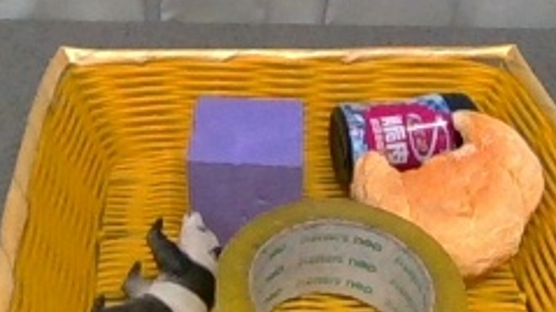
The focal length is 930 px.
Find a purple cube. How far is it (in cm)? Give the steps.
Pixel: (245, 157)
Edge pixels: (189, 168), (300, 173)
Apparent span = sqrt((300 - 189)**2 + (173 - 168)**2) = 111 px
Physical span ~ 5.4 cm
Distance from the camera = focal length * physical span / apparent span = 930 * 5.4 / 111 = 45.2 cm
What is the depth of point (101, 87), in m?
0.54
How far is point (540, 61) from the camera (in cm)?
68.0
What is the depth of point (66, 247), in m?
0.44
